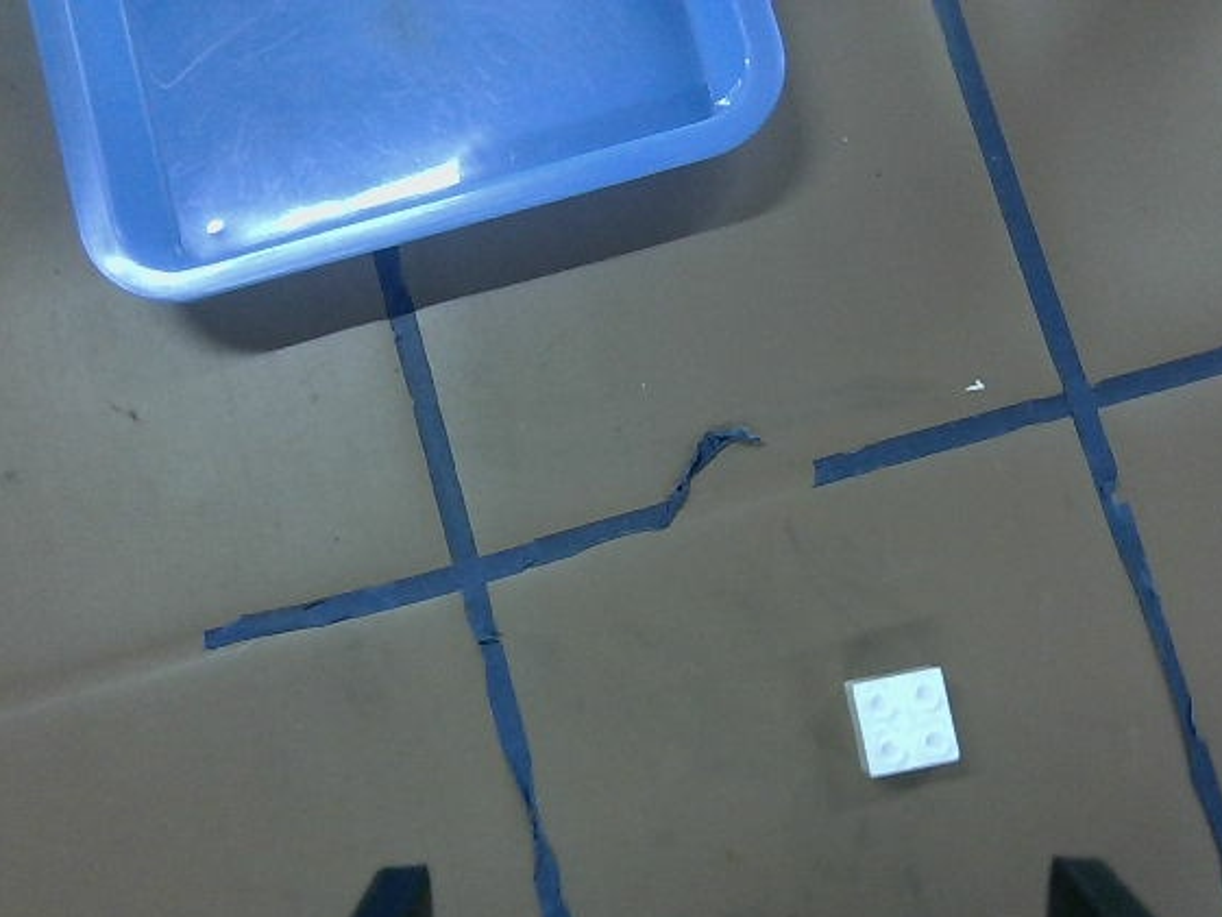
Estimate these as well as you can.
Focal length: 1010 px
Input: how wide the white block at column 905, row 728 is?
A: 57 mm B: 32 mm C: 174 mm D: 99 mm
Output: B
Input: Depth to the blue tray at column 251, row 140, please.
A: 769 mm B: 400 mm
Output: B
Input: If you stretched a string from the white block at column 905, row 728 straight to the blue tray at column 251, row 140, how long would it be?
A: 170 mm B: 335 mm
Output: B
